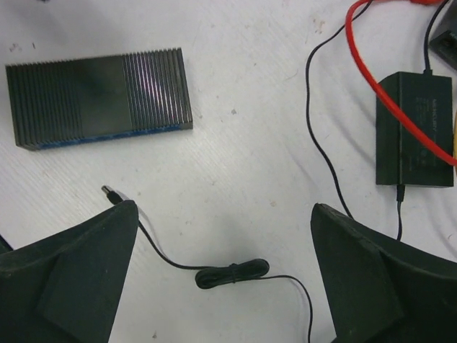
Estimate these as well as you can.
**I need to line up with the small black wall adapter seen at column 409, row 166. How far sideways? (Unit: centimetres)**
16.4 cm right

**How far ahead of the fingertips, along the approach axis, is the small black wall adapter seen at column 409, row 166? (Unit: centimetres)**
9.8 cm

